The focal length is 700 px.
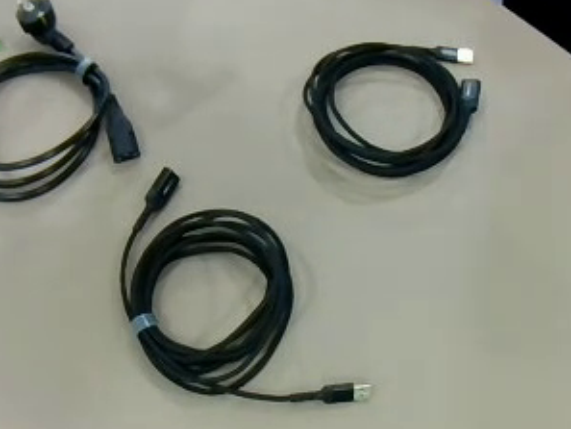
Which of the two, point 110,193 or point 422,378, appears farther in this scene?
point 110,193

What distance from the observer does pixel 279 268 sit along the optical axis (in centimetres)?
51.7

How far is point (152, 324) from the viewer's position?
49.5 centimetres

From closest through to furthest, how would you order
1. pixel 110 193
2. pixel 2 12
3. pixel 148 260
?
pixel 148 260
pixel 110 193
pixel 2 12

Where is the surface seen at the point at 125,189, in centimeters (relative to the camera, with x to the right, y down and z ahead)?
(-13.2, -2.2, 57.0)

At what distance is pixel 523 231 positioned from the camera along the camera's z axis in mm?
547

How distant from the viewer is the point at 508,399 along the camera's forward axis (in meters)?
0.486

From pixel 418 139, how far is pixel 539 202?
11.6cm

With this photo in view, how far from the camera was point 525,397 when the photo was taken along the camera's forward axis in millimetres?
486

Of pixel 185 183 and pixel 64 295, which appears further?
pixel 185 183

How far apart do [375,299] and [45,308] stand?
0.843 feet

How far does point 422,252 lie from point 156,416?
23.7cm

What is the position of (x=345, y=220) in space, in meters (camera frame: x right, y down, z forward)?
(0.047, 0.004, 0.553)

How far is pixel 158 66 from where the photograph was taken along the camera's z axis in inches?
24.64

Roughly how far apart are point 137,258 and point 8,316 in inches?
4.48

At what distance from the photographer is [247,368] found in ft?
1.624

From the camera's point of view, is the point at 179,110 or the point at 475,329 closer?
the point at 475,329

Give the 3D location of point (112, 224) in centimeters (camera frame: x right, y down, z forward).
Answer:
(-14.0, 0.6, 55.6)

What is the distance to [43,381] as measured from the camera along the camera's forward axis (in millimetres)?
499

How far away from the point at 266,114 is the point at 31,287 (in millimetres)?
242

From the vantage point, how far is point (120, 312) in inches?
20.57

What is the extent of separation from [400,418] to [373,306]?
3.42 inches

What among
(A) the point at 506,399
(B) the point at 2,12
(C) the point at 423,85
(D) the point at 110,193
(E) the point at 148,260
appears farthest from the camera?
(B) the point at 2,12
